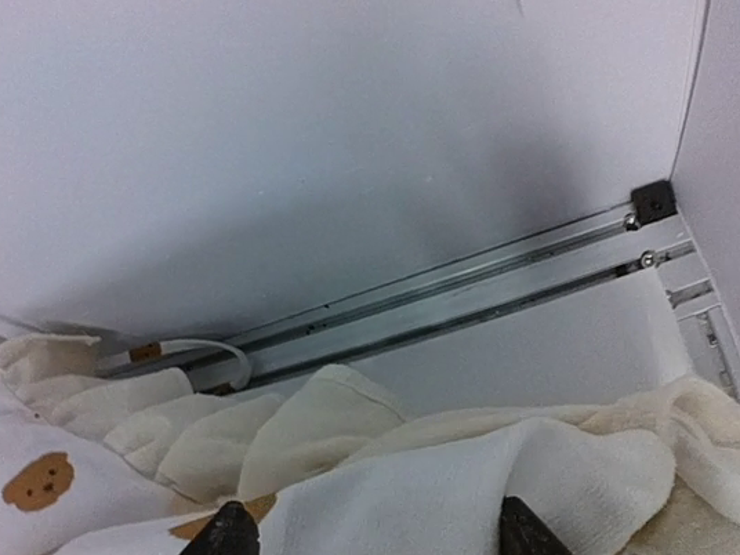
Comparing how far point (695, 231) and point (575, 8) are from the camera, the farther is point (695, 231).
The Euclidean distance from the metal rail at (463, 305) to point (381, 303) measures six centimetres.
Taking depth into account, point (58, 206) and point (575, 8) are twenty-seven centimetres apart.
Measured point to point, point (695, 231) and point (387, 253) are twenty centimetres apart.
